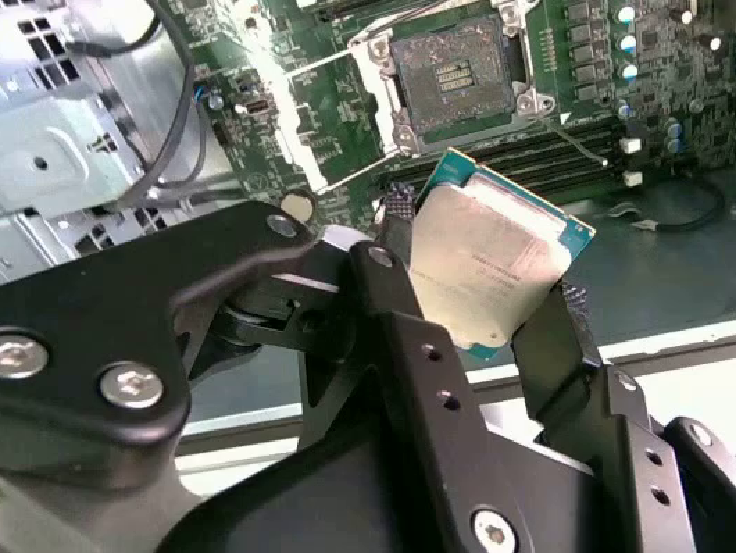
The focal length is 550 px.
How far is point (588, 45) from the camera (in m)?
0.291
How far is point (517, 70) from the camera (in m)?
0.299
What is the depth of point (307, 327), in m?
0.111
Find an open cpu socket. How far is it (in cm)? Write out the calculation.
Location: (450, 77)
Endpoints: (368, 91), (529, 52)
Apparent size = sqrt((529 - 368)**2 + (91 - 52)**2) = 166 px
True size ~ 8.9 cm
Depth = focal length * true size / apparent size = 550 * 8.9 / 166 = 29.5 cm
